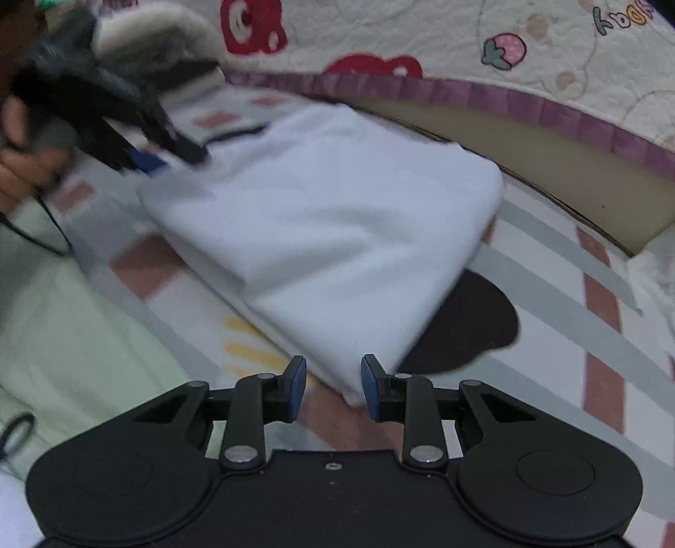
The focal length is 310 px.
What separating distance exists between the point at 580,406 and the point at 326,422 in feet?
0.716

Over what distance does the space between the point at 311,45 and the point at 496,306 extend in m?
0.578

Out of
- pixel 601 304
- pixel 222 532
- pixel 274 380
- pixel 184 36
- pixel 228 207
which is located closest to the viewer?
pixel 222 532

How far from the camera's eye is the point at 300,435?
0.172 meters

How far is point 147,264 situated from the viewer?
239 mm

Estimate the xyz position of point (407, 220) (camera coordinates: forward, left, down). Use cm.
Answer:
(21.6, -5.4, -4.9)

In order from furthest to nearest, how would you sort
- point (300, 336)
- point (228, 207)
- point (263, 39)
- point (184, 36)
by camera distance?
point (263, 39), point (184, 36), point (228, 207), point (300, 336)

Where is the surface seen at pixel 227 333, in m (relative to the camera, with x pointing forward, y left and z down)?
(0.207, 0.071, 0.030)

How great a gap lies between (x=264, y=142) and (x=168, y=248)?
0.132m

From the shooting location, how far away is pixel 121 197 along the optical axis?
29.7cm

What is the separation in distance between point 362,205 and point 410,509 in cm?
19.7

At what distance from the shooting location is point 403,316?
0.194 metres

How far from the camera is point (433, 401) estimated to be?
7.9 cm

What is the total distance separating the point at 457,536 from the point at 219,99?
2.258 ft

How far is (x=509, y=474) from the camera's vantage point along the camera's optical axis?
0.046 m

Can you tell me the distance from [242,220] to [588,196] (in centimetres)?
52.8

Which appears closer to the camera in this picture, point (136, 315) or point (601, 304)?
point (136, 315)

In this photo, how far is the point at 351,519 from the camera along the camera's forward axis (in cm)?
4.1

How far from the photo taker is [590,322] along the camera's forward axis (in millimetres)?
257

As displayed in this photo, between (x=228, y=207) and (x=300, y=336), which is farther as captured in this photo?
(x=228, y=207)

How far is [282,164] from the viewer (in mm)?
267

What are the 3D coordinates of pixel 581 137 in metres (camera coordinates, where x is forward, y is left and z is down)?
(0.320, -0.375, -0.228)

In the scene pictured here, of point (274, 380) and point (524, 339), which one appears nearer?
point (274, 380)
